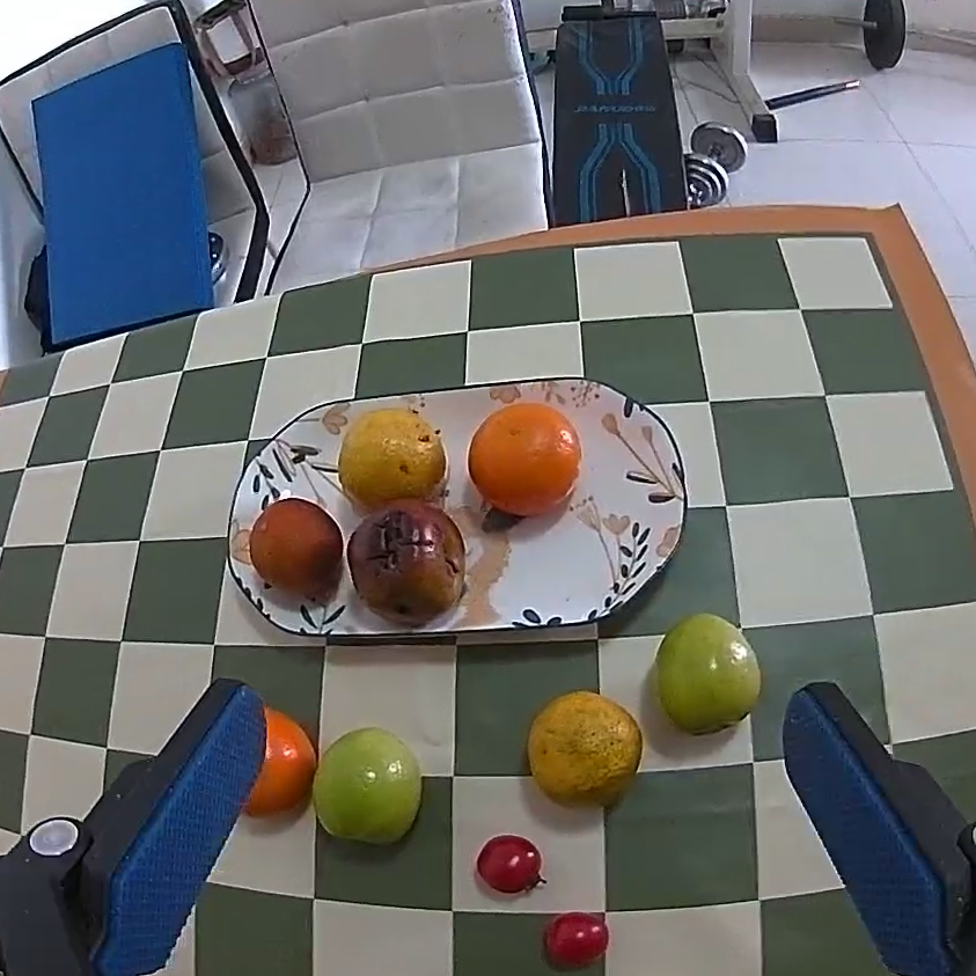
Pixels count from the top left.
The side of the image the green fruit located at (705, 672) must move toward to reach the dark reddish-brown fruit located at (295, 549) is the left.
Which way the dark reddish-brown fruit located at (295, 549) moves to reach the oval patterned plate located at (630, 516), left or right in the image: right.
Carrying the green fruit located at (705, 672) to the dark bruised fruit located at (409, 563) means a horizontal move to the left in the frame.
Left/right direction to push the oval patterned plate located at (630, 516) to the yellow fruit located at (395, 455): left.
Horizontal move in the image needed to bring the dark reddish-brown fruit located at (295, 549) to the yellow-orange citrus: right.
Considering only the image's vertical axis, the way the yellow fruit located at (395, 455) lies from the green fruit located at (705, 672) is up.
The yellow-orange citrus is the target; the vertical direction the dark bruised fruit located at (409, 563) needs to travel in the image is down.
